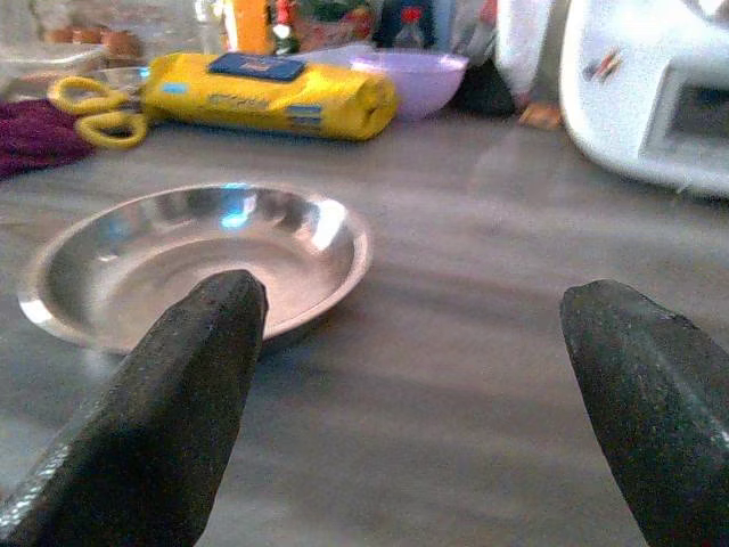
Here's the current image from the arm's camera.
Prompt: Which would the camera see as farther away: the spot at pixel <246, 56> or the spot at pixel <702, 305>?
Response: The spot at pixel <246, 56>.

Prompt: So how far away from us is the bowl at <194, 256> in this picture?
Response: About 0.255 meters.

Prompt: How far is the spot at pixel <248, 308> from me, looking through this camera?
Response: About 0.089 meters.

